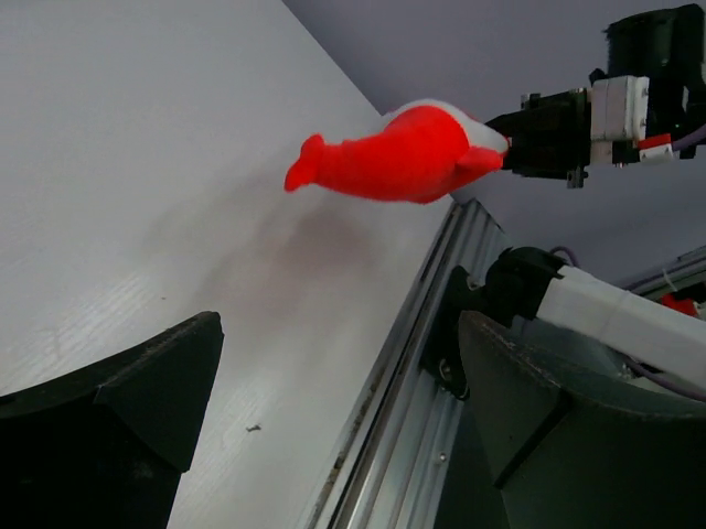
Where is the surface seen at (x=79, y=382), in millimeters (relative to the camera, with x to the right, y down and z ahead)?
(-55, 22, 85)

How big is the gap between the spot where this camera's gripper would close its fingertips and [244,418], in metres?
0.223

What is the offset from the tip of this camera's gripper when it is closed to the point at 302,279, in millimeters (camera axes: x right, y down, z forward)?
(-48, -7, 287)

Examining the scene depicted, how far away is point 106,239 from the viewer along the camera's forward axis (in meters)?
0.324

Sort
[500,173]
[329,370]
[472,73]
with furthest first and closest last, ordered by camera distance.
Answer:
[500,173]
[472,73]
[329,370]

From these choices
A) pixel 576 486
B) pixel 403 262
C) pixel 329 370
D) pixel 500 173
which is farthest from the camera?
pixel 500 173

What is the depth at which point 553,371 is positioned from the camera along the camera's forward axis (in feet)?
0.292

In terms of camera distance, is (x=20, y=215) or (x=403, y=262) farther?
(x=403, y=262)

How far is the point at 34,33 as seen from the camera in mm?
360

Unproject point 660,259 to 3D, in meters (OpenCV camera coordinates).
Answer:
(0.515, -0.019, 0.723)

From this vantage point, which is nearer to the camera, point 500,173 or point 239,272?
point 239,272

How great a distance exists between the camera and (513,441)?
3.91 inches

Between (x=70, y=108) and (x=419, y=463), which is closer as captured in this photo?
(x=70, y=108)

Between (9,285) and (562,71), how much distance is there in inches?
27.35

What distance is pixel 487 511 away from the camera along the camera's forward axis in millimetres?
457

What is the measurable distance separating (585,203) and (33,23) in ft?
2.475

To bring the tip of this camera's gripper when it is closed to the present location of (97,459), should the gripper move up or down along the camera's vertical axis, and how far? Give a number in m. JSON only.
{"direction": "down", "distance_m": 0.019}

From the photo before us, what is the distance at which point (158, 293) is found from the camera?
332mm

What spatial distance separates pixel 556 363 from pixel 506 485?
34 mm

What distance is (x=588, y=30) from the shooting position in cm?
58.2

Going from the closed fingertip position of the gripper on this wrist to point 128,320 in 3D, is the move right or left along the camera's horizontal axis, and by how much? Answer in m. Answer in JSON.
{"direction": "left", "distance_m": 0.158}

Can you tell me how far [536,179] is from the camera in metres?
0.724

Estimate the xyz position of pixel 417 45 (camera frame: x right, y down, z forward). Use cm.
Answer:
(9.6, -35.3, 67.2)

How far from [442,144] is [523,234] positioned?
1.758 feet

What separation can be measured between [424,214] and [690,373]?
37.6 cm

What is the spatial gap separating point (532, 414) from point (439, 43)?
0.691 m

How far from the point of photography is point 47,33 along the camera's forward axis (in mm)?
368
